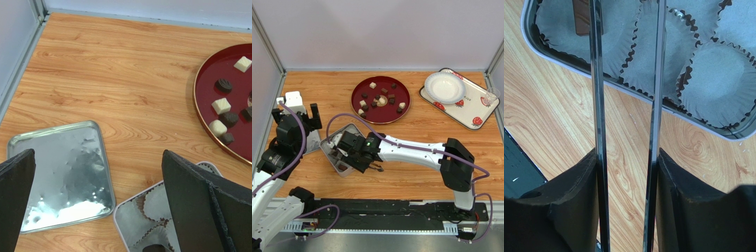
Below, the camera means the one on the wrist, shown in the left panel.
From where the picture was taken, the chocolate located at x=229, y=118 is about 43.6 cm away.
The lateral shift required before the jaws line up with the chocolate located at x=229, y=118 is 25.1 cm right.
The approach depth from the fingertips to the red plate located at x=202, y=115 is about 23.5 cm.
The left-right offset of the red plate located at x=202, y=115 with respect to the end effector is 20.9 cm right.
